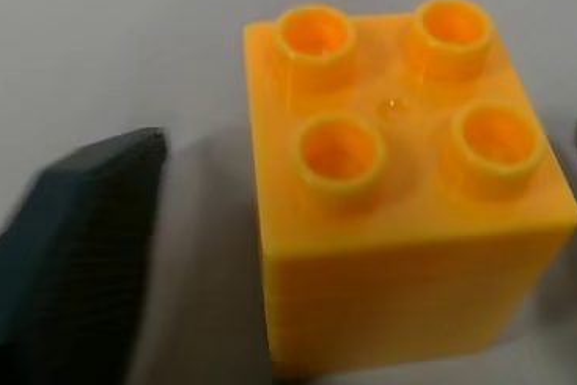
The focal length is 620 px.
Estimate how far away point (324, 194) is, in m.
0.066
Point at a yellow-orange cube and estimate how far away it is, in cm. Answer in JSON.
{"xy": [403, 189], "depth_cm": 7.1}
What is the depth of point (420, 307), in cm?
7.6
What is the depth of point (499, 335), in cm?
8.9
